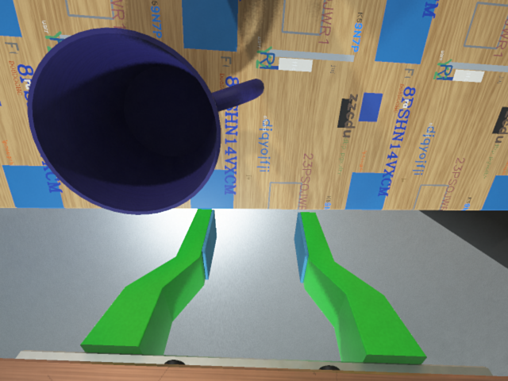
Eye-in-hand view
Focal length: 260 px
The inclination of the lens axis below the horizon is 67 deg.
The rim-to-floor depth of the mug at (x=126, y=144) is 9 cm.
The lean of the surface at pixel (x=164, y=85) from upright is 90 deg.
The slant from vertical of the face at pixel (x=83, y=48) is 3 deg.
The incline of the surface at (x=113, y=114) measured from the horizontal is 85 deg.
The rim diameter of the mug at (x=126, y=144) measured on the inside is 8 cm.
